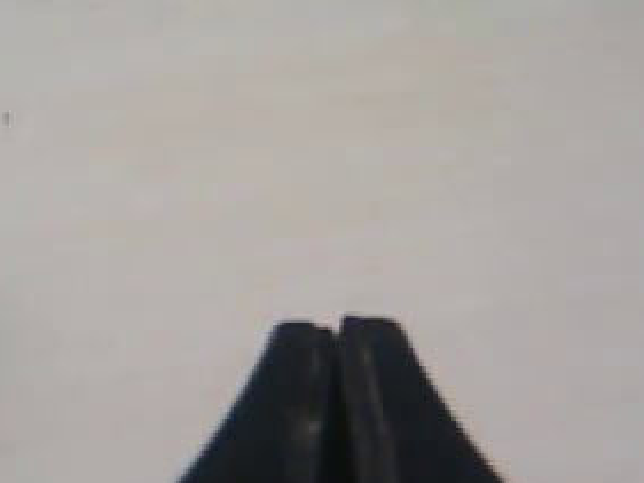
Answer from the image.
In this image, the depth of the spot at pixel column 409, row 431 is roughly 9 cm.
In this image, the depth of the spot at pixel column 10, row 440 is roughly 37 cm.
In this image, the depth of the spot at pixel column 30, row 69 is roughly 55 cm.
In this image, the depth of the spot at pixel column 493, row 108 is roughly 49 cm.
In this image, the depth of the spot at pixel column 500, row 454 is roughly 35 cm.
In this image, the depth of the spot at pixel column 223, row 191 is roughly 46 cm.
